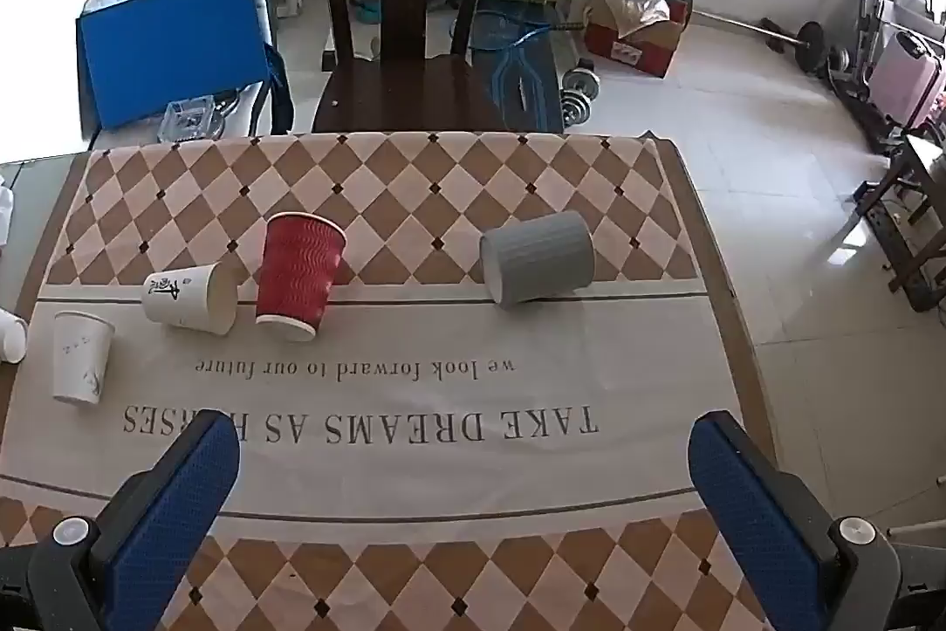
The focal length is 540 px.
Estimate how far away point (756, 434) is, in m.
0.513
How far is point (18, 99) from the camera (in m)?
0.757
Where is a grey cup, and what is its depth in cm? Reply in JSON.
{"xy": [533, 260], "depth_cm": 53.0}
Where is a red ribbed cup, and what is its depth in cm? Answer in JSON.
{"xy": [305, 244], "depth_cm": 51.4}
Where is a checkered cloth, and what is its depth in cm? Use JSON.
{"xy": [412, 201], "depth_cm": 65.3}
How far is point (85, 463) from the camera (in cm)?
42.9
